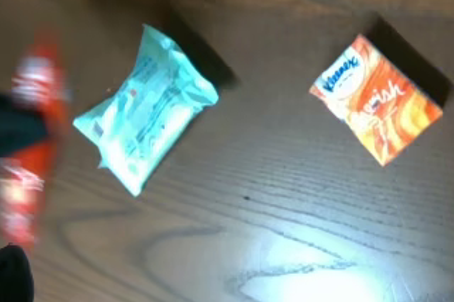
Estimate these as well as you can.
| the small orange tissue pack real width | 1.9 inches. |
| viewer distance to the small orange tissue pack | 11.6 inches. |
| object length the small orange tissue pack | 2.7 inches. |
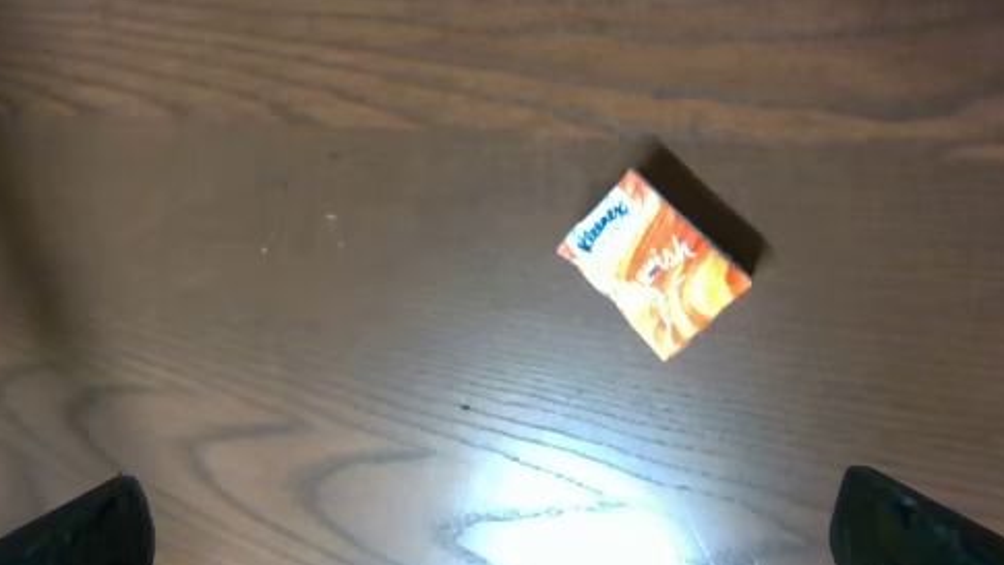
| viewer distance to the small orange tissue pack | 11.6 inches. |
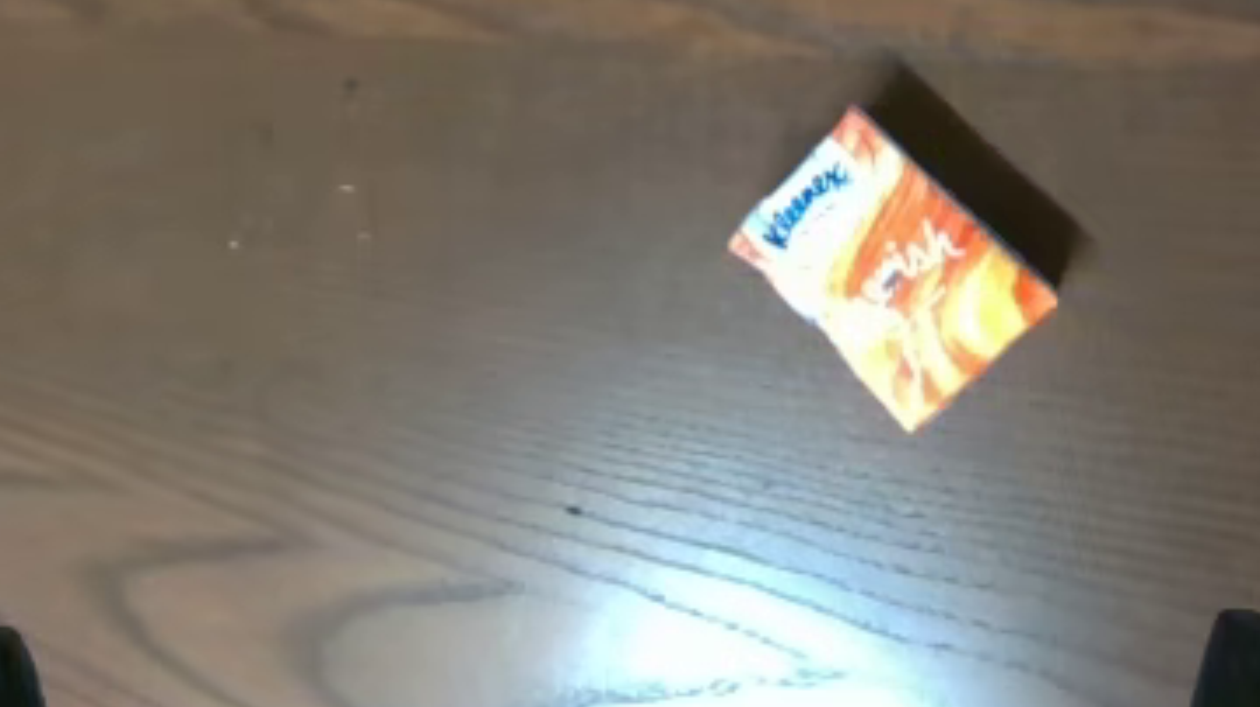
| viewer distance to the small orange tissue pack | 11.6 inches. |
